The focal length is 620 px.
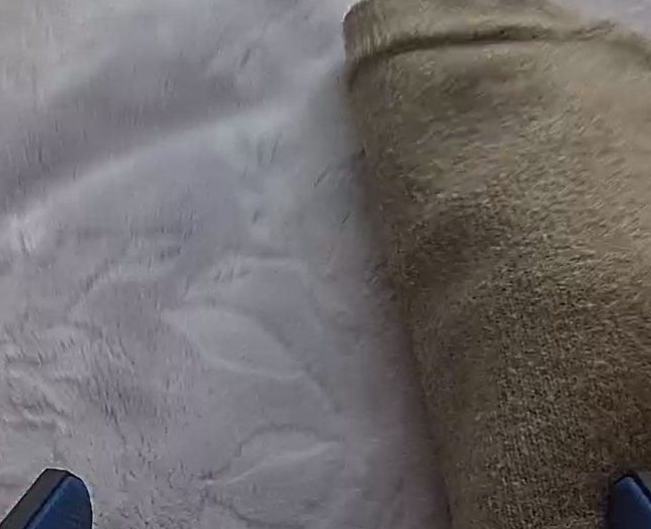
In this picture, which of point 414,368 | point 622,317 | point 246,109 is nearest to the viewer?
point 622,317

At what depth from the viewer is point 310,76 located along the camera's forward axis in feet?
0.670

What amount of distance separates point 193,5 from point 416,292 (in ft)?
0.498

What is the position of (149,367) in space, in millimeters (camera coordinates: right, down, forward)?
(-45, 26, 152)

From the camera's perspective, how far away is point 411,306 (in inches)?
5.95

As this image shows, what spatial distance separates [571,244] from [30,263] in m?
0.144

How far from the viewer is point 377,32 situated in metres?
0.184

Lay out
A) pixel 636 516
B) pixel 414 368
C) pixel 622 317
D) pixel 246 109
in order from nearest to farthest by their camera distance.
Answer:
pixel 636 516
pixel 622 317
pixel 414 368
pixel 246 109

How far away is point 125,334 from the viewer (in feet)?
0.513

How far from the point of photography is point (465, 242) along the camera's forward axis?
139 mm

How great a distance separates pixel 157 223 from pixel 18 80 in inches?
3.66

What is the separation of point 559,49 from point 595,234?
0.076 metres

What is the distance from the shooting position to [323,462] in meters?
0.142

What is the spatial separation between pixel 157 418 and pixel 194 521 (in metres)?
0.027

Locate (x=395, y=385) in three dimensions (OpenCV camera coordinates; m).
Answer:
(0.017, 0.030, 0.152)

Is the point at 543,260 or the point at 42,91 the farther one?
the point at 42,91

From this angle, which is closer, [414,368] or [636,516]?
[636,516]

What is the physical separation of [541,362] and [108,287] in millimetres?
113

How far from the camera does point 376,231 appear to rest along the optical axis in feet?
0.575

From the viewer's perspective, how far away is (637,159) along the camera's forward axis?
0.144 metres

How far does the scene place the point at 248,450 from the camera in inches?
5.60

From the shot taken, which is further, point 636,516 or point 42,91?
point 42,91

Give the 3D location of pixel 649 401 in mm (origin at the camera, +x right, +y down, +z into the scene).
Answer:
(64, 27, 109)
